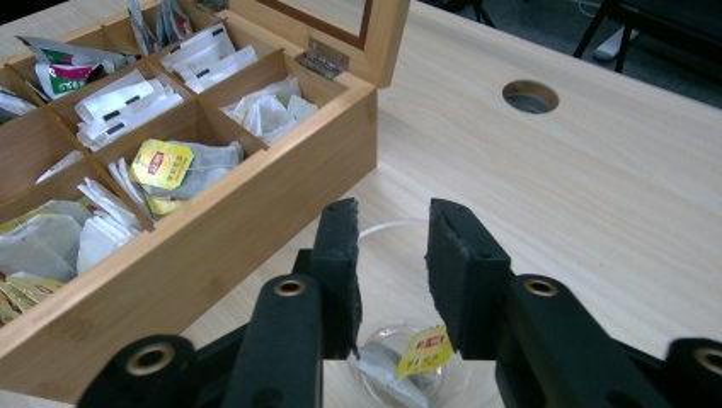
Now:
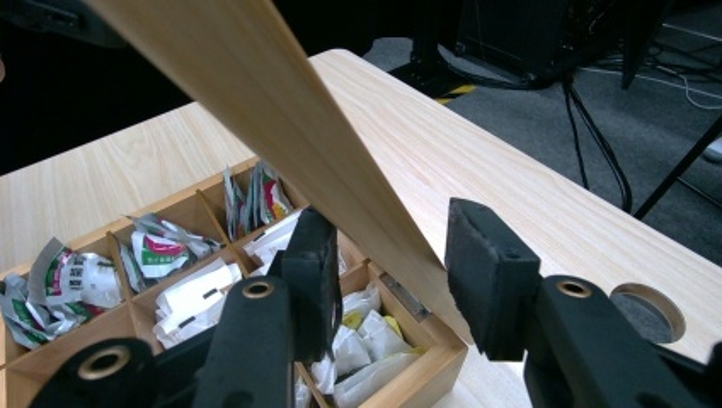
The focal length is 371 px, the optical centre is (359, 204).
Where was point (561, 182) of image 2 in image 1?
[460, 22]
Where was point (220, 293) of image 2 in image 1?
[144, 101]
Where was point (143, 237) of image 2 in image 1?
[49, 67]
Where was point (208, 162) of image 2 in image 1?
hidden
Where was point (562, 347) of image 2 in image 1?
on the gripper
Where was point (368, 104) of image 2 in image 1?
out of view
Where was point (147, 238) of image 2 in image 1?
[53, 67]
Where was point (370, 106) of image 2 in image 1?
out of view
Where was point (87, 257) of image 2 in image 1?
out of view
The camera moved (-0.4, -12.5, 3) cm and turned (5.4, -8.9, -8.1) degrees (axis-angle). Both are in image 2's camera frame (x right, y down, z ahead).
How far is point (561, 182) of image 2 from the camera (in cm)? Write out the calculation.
Match in image 1: (460, 22)
Lens distortion: small
With the camera's turn undone = (460, 22) rotated by (-5.4, 8.9, 8.1) degrees = (543, 74)
Parallax in y = 74 - 182 = -108 px
Pixels from centre = 74 - 204 = -130 px
Depth = (focal length * move down - pixels from centre * move ahead) / parallax = (371 * (-12.5) - (-130) * 3) / (-108) = (-4637.5 - (-390)) / (-108) = -4247.5 / (-108) = 39.3 cm
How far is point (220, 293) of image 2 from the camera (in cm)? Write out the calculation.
Match in image 1: (144, 101)
Lens distortion: small
With the camera's turn undone = (144, 101) rotated by (-5.4, 8.9, 8.1) degrees = (231, 121)
Parallax in y = 121 - 293 = -172 px
Pixels from centre = 121 - 204 = -83 px
Depth = (focal length * move down - pixels from centre * move ahead) / parallax = (371 * (-12.5) - (-83) * 3) / (-172) = (-4637.5 - (-249)) / (-172) = -4388.5 / (-172) = 25.5 cm
